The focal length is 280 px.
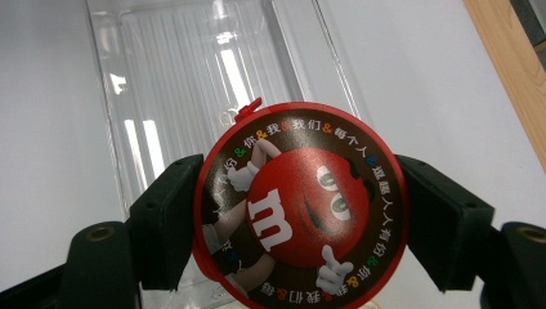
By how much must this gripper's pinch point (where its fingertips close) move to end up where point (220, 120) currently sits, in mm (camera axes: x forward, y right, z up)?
(139, -55, 37)

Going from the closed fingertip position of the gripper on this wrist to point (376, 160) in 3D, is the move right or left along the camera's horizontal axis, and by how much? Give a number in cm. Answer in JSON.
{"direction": "right", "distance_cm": 2.3}

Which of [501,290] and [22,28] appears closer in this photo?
[501,290]

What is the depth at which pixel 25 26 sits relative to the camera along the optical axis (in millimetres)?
246

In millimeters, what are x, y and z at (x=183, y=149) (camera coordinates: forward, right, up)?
(241, -76, 4)

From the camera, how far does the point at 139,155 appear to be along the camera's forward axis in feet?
0.769

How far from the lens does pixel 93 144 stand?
0.231 metres

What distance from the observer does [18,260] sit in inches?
8.10

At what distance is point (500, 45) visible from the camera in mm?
345

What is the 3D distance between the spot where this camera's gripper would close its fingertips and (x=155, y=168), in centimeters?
16.2

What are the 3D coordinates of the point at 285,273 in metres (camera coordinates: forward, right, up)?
(0.080, 0.004, -0.034)

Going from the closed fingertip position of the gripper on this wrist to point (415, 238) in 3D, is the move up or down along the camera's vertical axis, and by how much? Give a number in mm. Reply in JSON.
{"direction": "down", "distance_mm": 19}

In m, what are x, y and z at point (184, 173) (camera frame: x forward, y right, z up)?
(0.081, -0.025, -0.006)

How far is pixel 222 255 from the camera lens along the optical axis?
8.1 centimetres

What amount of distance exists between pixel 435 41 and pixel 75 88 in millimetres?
366

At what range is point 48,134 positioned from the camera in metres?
0.228

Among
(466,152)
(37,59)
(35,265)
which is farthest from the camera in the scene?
(466,152)

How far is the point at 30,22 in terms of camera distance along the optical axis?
248 millimetres

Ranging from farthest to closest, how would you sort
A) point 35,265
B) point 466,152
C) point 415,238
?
1. point 466,152
2. point 35,265
3. point 415,238

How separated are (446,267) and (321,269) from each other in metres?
0.032

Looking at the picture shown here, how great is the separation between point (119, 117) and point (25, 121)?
72 mm

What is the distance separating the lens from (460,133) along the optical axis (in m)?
0.287

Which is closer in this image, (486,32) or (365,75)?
(365,75)

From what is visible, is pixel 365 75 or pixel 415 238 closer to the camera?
pixel 415 238

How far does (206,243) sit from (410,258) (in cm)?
23.0

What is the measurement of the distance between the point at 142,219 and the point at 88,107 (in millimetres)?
222

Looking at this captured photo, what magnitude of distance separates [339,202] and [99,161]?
218 millimetres
